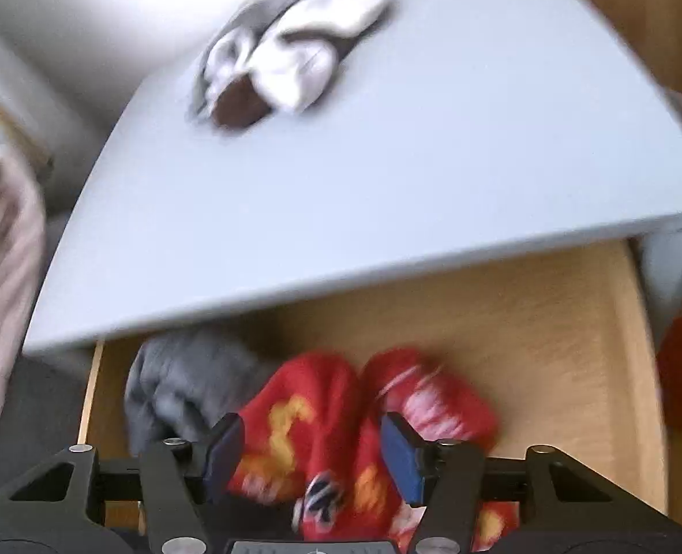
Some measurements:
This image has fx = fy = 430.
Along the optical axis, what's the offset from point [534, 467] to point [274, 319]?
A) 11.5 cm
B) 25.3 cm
B)
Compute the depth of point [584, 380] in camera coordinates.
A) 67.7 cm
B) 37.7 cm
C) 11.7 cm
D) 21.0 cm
D)
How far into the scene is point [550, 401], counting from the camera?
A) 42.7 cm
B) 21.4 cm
B)
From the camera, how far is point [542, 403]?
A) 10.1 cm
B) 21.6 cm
B)
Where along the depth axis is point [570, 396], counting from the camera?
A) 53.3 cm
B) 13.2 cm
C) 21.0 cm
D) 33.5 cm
C)
